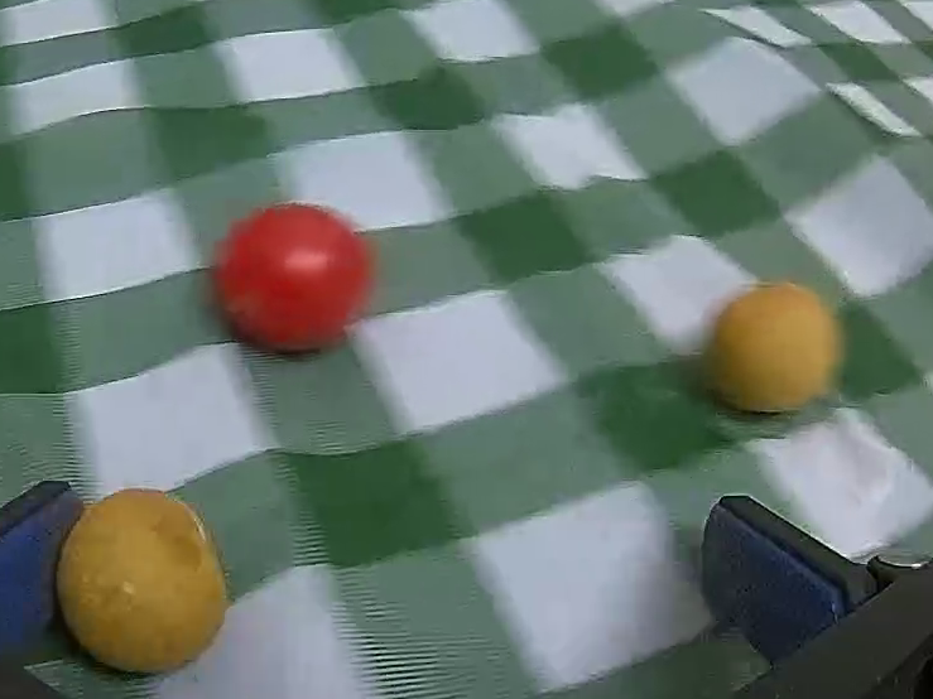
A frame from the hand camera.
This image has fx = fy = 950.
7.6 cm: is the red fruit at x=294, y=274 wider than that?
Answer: no
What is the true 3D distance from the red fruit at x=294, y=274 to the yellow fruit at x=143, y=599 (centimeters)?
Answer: 7.3 cm
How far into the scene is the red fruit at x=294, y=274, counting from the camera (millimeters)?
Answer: About 175 mm from the camera.
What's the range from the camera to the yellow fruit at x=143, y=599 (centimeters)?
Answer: Somewhere near 11.9 cm.
